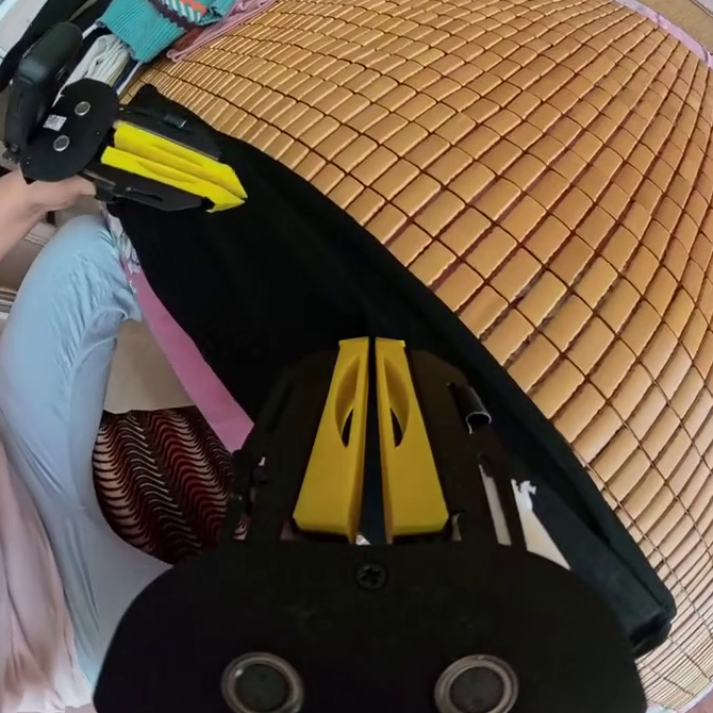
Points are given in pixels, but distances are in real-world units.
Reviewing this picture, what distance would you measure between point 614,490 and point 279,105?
39.9 cm

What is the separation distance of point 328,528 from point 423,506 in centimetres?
2.1

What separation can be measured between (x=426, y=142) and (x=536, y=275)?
12.8 cm

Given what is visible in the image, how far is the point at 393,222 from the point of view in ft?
0.604

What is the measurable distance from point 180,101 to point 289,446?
0.451 meters

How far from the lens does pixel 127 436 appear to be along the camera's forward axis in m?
0.328

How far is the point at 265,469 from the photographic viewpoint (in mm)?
70

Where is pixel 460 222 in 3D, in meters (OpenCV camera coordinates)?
(0.067, -0.086, 0.173)

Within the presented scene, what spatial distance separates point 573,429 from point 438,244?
5.42 inches

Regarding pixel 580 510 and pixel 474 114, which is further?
pixel 474 114

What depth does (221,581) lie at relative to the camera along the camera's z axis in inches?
1.73

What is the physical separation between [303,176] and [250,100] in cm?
14.1

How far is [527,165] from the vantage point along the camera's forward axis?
162mm

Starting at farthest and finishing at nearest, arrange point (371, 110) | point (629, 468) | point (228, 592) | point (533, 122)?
point (371, 110), point (533, 122), point (629, 468), point (228, 592)

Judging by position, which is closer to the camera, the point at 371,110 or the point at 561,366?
the point at 561,366

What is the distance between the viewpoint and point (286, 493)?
0.065m

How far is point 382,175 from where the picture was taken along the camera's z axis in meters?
0.189

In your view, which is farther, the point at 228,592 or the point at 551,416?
the point at 551,416

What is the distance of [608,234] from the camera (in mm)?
139

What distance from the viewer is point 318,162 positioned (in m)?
0.200

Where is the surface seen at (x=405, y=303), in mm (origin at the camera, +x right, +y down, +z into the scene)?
(28, -30, 166)

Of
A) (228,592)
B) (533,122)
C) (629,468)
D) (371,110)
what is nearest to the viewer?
(228,592)

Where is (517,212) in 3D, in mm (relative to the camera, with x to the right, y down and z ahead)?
(105, -94, 163)
